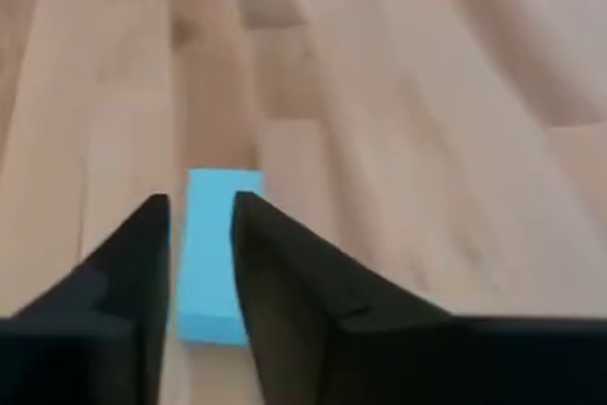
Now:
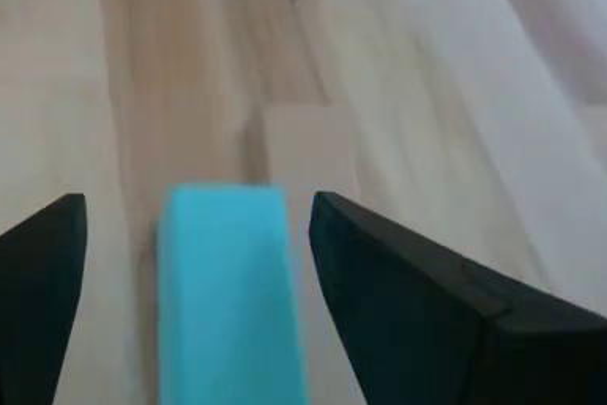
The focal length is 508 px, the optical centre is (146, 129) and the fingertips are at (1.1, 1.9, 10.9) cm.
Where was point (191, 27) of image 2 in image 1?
[232, 79]
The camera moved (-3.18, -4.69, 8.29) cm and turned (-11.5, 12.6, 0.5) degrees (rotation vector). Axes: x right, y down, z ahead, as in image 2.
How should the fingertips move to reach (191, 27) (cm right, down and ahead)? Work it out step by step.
In image 1: (232, 79)
Lens distortion: small
Corrected for the turn = (232, 79) rotated by (11.5, -12.6, -0.5) degrees = (119, -27)
Shift in x = 119 - 191 = -72 px
Pixels from centre = 119 - 146 = -27 px
Depth = (focal length × move right - pixels from centre × move ahead) / shift = (508 × (-3.18) - (-27) × 8.29) / (-72) = (-1615.44 - (-223.83)) / (-72) = -1391.61 / (-72) = 19.3 cm
Right of the camera = (x - centre x) × depth / focal length = (191 - 146) × 19.3 / 508 = 1.7 cm
Down from the camera = (y - centre y) × depth / focal length = (27 - 129) × 19.3 / 508 = -3.9 cm
From the fingertips = (right, down, depth) - fingertips = (1.7, -3.9, 19.3) - (1.1, 1.9, 10.9) = (0.6, -5.8, 8.4) cm
Between the fingers? no
